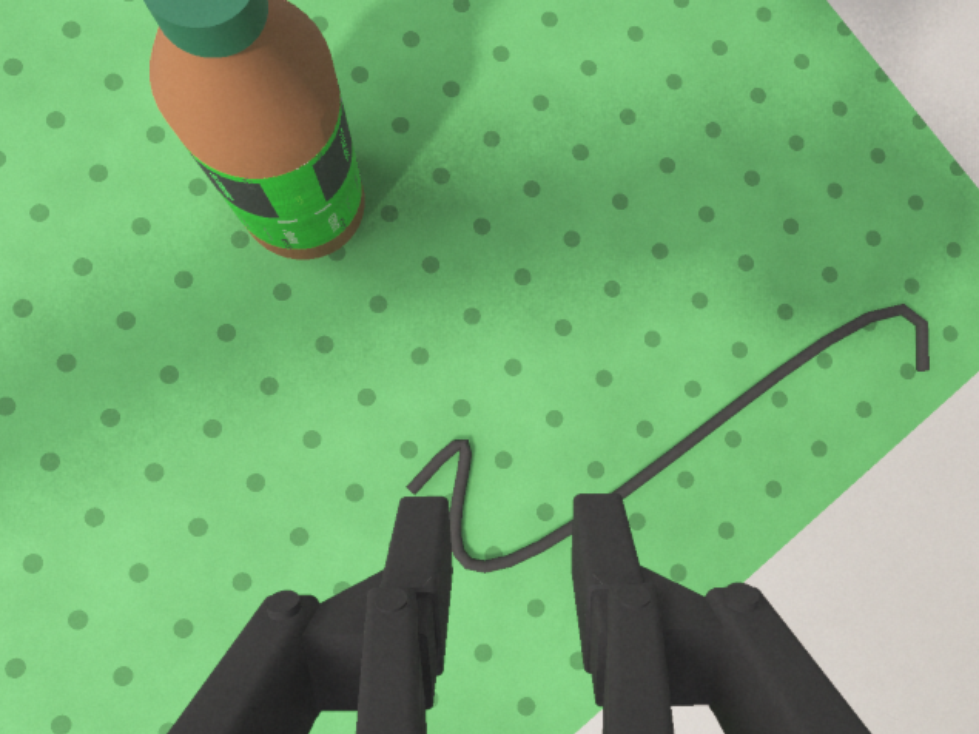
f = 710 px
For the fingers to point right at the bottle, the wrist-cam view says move up.
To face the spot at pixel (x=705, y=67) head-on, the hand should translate 99 mm right and 70 mm up.
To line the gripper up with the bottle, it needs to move 73 mm left.
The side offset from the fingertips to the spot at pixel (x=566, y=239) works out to 29 mm right.
